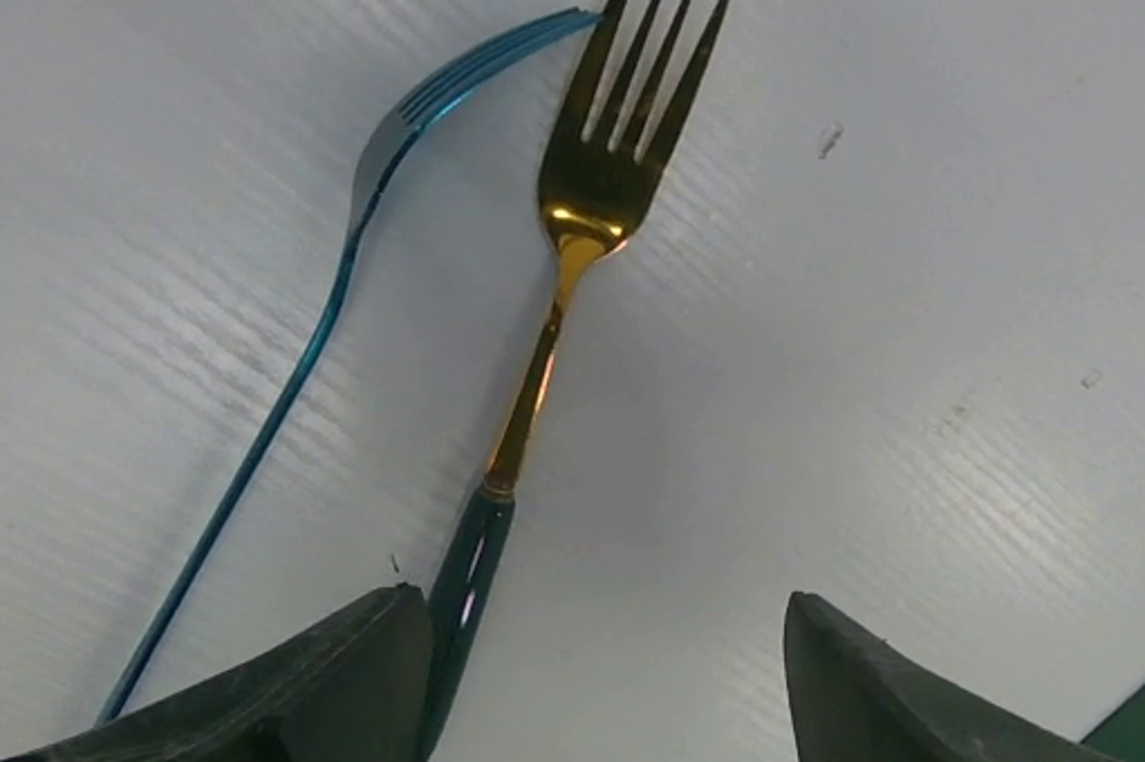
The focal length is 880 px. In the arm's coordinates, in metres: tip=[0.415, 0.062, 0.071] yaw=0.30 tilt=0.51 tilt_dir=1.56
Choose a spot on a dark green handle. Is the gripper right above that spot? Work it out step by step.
Dark green handle: at (476, 550)
Spot straight below the gripper: (568, 476)
Gap right in the picture ~ -0.022 m
Gap up in the picture ~ -0.014 m
Picture right, in the arm's axes = (cos(yaw), sin(yaw)) = (cos(0.30), sin(0.30)) = (0.955, 0.296)
Picture up, in the arm's axes = (-sin(yaw), cos(yaw)) = (-0.296, 0.955)
Move = gap right * picture right + gap up * picture up = -0.022 * (0.955, 0.296) + (-0.014) * (-0.296, 0.955) = (-0.017, -0.020) m
Target = tip + move = (0.415, 0.062) + (-0.017, -0.020) = (0.398, 0.042) m
Length of the move = sqrt((-0.017)**2 + (-0.020)**2) = 0.026 m
Lined up (within 0.02 m)? 0.026 >= 0.02, so no
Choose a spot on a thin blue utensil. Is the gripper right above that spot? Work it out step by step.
Thin blue utensil: at (451, 84)
Spot straight below the gripper: (568, 476)
Gap right in the picture ~ -0.020 m
Gap up in the picture ~ 0.082 m
Picture right, in the arm's axes = (cos(yaw), sin(yaw)) = (cos(0.30), sin(0.30)) = (0.955, 0.296)
Picture up, in the arm's axes = (-sin(yaw), cos(yaw)) = (-0.296, 0.955)
Move = gap right * picture right + gap up * picture up = -0.020 * (0.955, 0.296) + 0.082 * (-0.296, 0.955) = (-0.043, 0.072) m
Target = tip + move = (0.415, 0.062) + (-0.043, 0.072) = (0.372, 0.134) m
Length of the move = sqrt((-0.043)**2 + 0.072**2) = 0.084 m
Lined up (within 0.02 m)? 0.084 >= 0.02, so no
